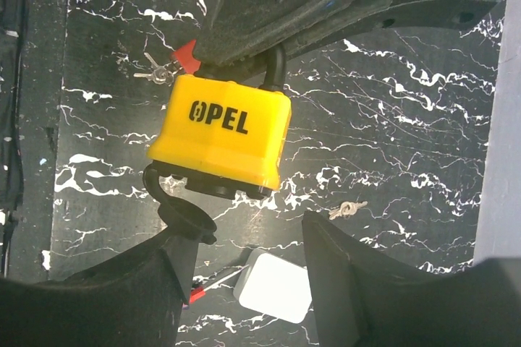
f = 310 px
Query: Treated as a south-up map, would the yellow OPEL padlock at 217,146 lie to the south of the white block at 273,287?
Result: Yes.
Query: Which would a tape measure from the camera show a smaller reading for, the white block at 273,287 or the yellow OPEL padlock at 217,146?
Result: The yellow OPEL padlock.
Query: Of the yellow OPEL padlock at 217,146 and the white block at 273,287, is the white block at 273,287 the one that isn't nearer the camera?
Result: Yes.
